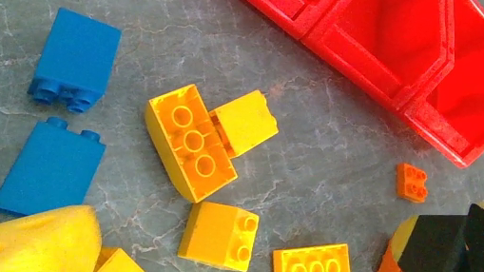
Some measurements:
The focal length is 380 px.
Which way would a fan aimed from the small yellow block seen at (219, 236) at the blue brick seen at (49, 176) push the air, left or right as seen by the camera? Format: JSON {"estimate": "left"}
A caption banner slides in from one edge of the photo. From which edge, top or bottom, must it come to cover the blue brick seen at (49, 176) before the small yellow block seen at (219, 236)? Format: JSON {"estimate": "top"}
Suppose the picture is mirrored left-to-right. Is the blue brick seen at (49, 176) then to the right or left of the small yellow block seen at (219, 236)? Format: JSON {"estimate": "right"}
